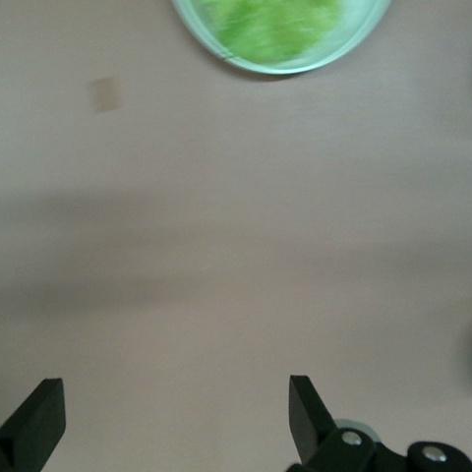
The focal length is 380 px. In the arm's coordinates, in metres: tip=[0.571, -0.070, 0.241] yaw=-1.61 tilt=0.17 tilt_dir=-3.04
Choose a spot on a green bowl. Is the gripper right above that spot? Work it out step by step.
Green bowl: at (360, 17)
Where the gripper would land: (186, 238)
Error right in the image ≈ 0.163 m
Error up in the image ≈ 0.207 m
Image right, in the arm's axes = (cos(yaw), sin(yaw)) = (cos(-1.61), sin(-1.61)) = (-0.039, -0.999)
Image up, in the arm's axes = (-sin(yaw), cos(yaw)) = (0.999, -0.039)
Move = error right × image right + error up × image up = 0.163 × (-0.039, -0.999) + 0.207 × (0.999, -0.039) = (0.200, -0.171) m
Goal = tip + move = (0.571, -0.070) + (0.200, -0.171) = (0.771, -0.241) m
Length of the move = √(0.200² + (-0.171)²) = 0.263 m
Lined up (within 0.02 m)? 0.263 ≥ 0.02, so no
